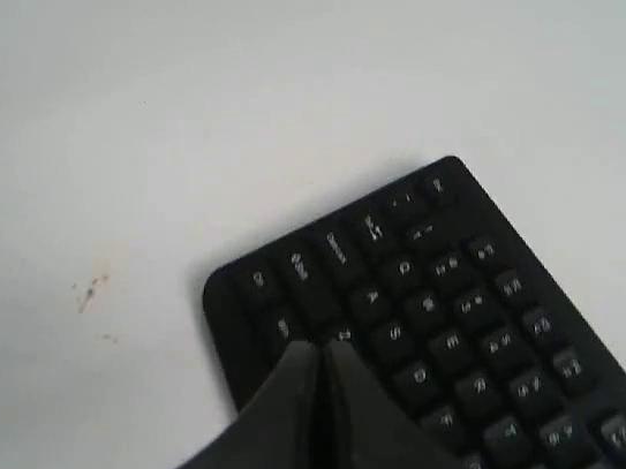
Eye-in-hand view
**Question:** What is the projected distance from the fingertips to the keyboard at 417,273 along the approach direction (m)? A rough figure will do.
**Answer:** Roughly 0.13 m.

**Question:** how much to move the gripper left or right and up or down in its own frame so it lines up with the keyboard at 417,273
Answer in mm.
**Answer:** You'd move 46 mm to the right and 21 mm down.

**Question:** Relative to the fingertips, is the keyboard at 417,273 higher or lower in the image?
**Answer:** The keyboard at 417,273 is higher in the image.

